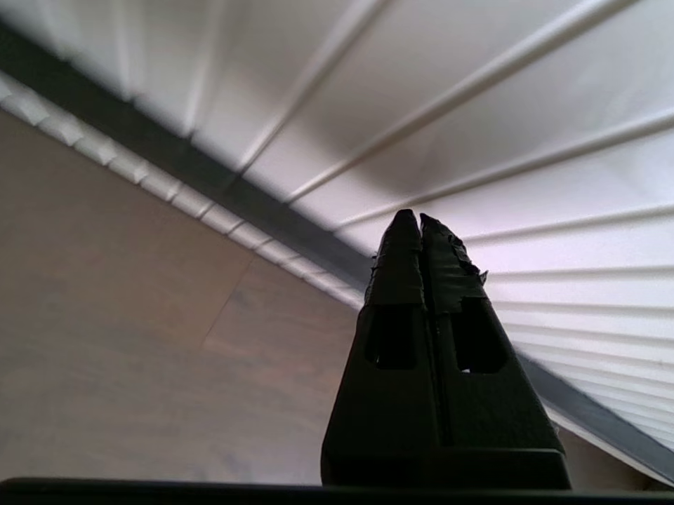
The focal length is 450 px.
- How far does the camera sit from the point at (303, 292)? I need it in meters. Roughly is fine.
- 0.44 m
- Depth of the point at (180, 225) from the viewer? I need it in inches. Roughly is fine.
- 16 in
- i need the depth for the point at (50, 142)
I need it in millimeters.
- 383 mm
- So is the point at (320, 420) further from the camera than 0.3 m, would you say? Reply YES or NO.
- YES
